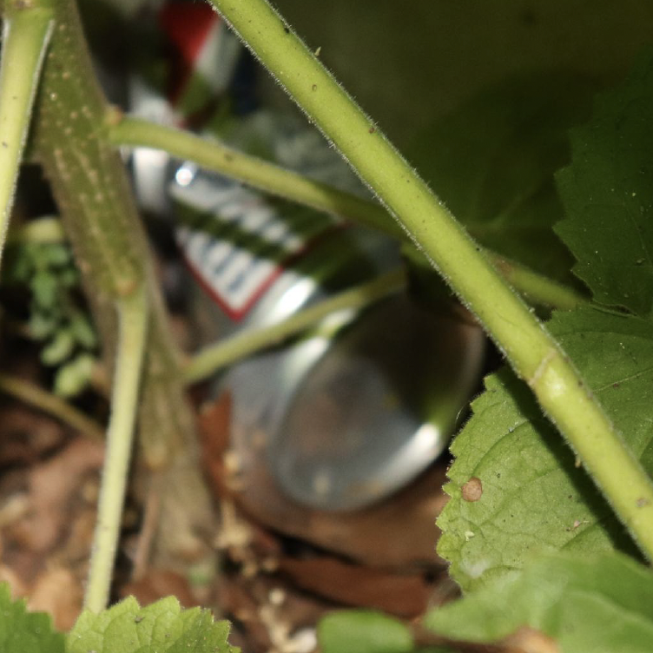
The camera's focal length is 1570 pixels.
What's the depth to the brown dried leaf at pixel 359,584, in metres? 0.334 m
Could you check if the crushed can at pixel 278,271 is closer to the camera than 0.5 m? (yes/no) yes
